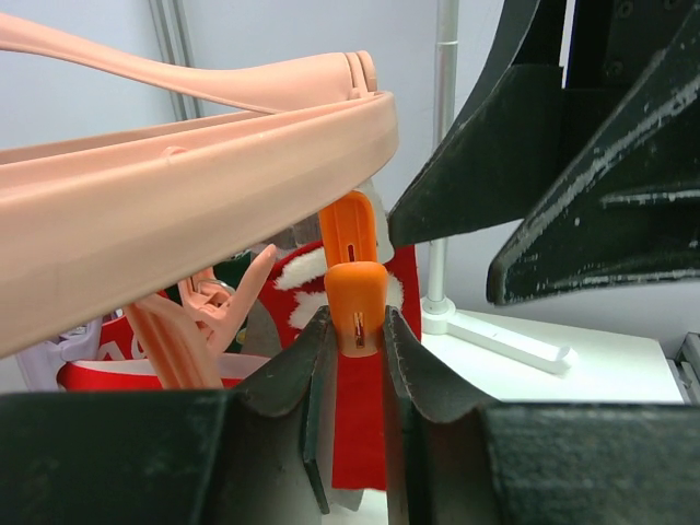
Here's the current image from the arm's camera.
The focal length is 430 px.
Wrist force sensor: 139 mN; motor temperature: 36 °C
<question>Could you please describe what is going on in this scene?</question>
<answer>Dark gripper fingers are closed around a small orange plastic piece in the middle of the view. Large peach-coloured plastic parts reach in from the left, with red and white items behind them. In the background there are pale walls, a white surface and a white upright pole.</answer>
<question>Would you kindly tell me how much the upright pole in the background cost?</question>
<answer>I'm sorry, but the pole's price can't be told from a photo.</answer>
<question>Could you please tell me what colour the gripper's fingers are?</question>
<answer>The gripper's fingers are black or dark grey.</answer>
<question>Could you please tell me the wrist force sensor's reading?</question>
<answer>The wrist force sensor reads 139 mN.</answer>
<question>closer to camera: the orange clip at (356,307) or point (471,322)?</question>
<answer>orange clip at (356,307)</answer>
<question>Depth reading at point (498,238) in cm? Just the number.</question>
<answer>59.4</answer>
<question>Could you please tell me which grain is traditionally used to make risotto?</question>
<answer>Rice, such as arborio.</answer>
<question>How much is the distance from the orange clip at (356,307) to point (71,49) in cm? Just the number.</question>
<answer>13.5</answer>
